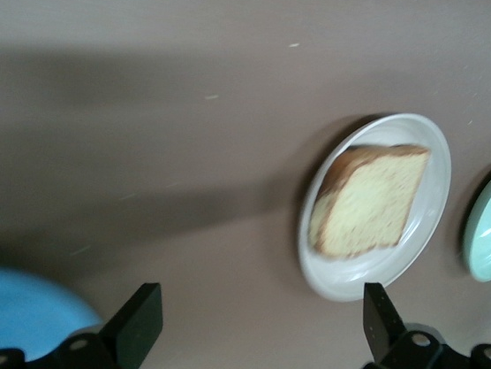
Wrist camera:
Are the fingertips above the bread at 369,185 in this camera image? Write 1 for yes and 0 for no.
0

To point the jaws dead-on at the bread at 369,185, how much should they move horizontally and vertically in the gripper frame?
right 3.6in, then up 0.9in

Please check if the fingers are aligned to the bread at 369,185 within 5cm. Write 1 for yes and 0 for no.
0

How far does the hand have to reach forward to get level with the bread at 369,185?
6.6in

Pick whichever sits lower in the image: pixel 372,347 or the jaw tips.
pixel 372,347

